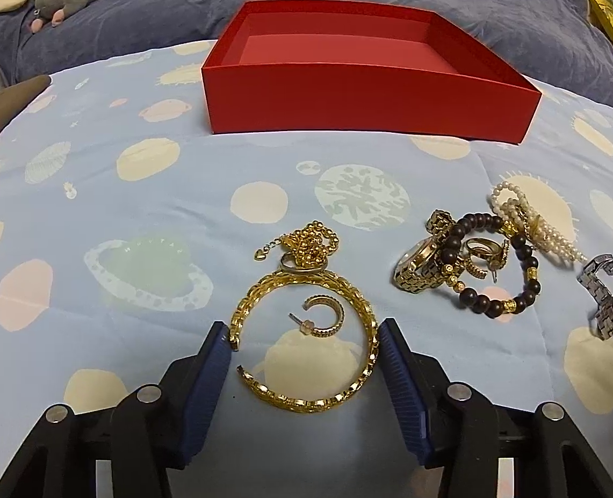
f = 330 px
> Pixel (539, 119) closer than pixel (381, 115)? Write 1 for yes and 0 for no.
0
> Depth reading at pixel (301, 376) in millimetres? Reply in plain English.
In this image, the depth of pixel (301, 376) is roughly 117mm.
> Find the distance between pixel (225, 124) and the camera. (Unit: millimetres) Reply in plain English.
In camera coordinates, pixel (225, 124) has a depth of 205mm.
